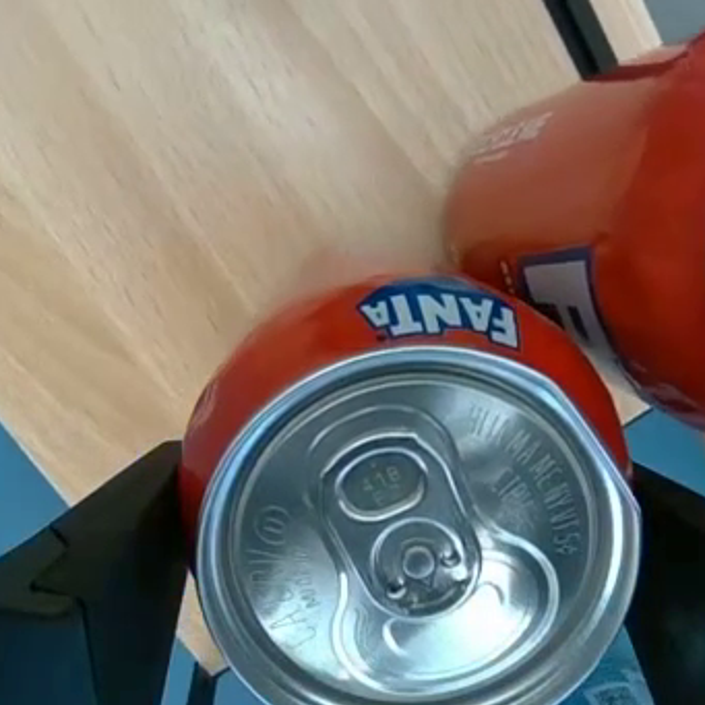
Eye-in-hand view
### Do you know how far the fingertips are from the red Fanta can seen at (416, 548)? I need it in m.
0.028 m.

